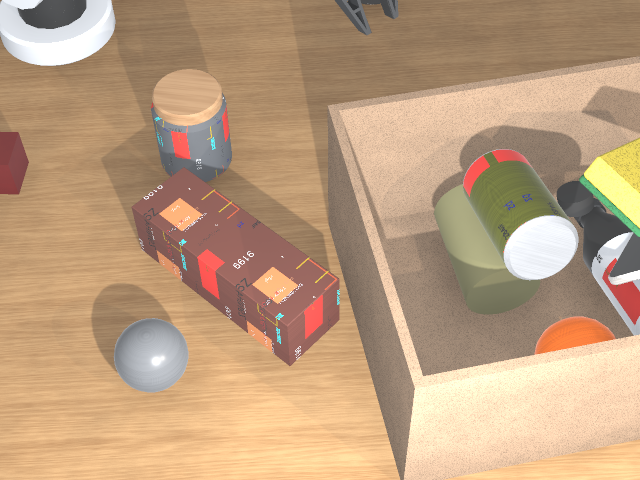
true width of the can at column 520, row 215: 6.4 centimetres.
true width of the ball at column 151, row 355: 6.5 centimetres.
true width of the box at column 238, row 265: 9.4 centimetres.
